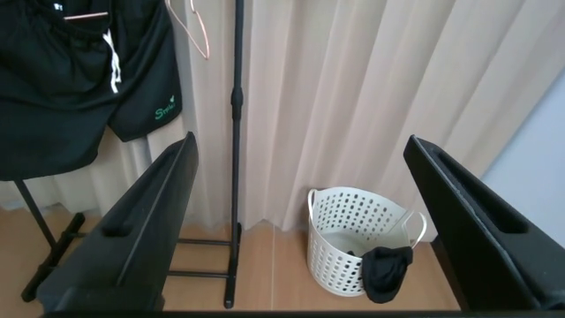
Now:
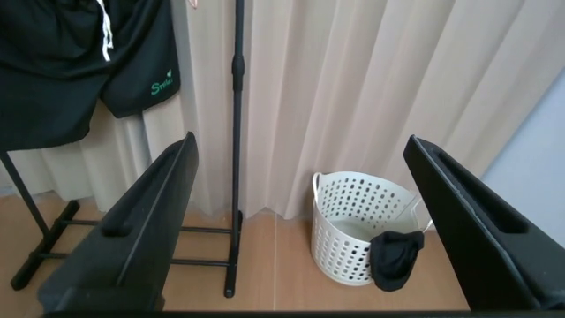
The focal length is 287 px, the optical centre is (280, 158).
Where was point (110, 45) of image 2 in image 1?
[118, 79]
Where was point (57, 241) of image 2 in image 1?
[64, 254]
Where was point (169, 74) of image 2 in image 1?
[171, 100]
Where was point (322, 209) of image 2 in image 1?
[318, 223]
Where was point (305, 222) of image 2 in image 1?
[302, 233]
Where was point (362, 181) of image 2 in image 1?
[356, 196]
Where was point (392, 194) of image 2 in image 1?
[384, 209]
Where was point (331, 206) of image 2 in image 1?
[326, 219]
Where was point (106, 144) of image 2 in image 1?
[112, 162]
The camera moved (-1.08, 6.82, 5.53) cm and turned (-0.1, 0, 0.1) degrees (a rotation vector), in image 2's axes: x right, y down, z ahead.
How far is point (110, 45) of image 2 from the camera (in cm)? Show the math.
Same point in image 1: (118, 79)
Lens distortion: small
Corrected for the turn = (118, 79) rotated by (0.1, 0, -0.1) degrees = (118, 79)
Shift in y = 79 - 45 = 34 px
Pixels from centre = 79 - 158 = -79 px
Depth = (focal length * move down - pixels from centre * move ahead) / shift = (287 * 6.82 - (-79) * 5.53) / 34 = (1957.34 - (-436.87)) / 34 = 2394.21 / 34 = 70.4 cm
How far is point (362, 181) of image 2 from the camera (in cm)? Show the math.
Same point in image 1: (356, 196)
Lens distortion: small
Corrected for the turn = (356, 196) rotated by (0.1, 0, -0.1) degrees = (356, 195)
Shift in y = 195 - 181 = 14 px
Pixels from centre = 195 - 158 = 37 px
Depth = (focal length * move down - pixels from centre * move ahead) / shift = (287 * 6.82 - 37 * 5.53) / 14 = (1957.34 - 204.61) / 14 = 1752.73 / 14 = 125.2 cm
